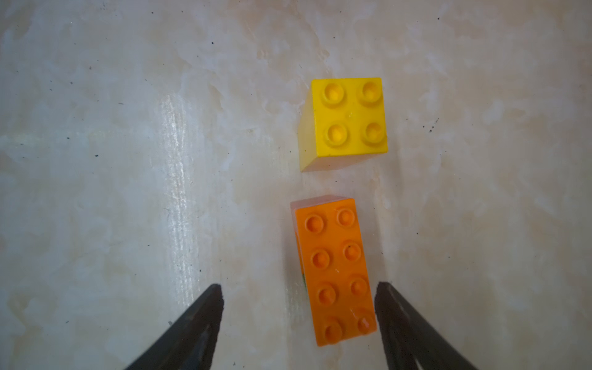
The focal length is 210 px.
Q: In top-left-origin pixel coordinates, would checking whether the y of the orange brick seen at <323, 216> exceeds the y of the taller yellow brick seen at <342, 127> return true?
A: yes
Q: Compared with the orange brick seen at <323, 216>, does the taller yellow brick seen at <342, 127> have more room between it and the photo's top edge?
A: no
